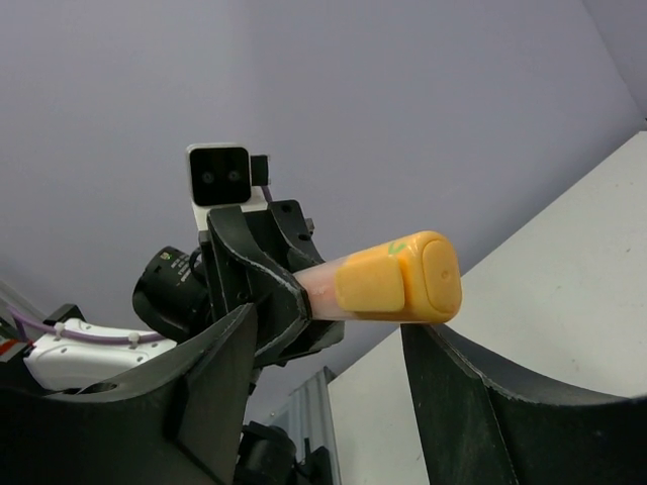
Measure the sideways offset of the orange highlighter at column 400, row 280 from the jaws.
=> right by 2 centimeters
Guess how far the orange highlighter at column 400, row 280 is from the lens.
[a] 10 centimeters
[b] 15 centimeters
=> [a]
